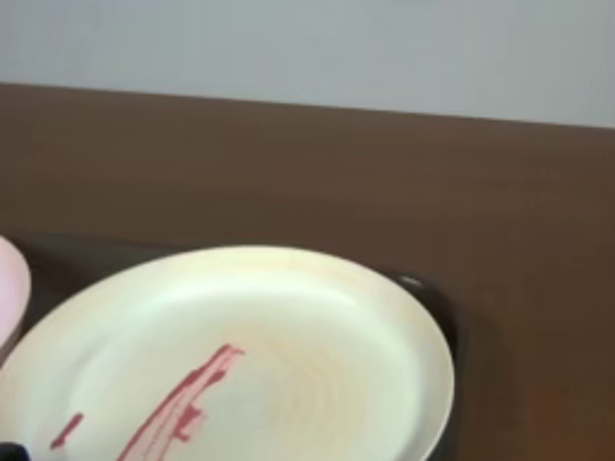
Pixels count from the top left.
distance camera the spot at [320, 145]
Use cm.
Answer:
That's 57.3 centimetres.
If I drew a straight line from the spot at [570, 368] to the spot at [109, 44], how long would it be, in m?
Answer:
Estimated: 0.465 metres.
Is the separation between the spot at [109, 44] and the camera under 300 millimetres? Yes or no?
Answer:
No.
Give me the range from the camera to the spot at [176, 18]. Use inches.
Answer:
Depth: 24.8 inches.
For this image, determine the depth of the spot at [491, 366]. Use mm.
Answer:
The spot at [491, 366] sits about 363 millimetres away.
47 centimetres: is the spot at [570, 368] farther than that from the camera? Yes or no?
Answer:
No.
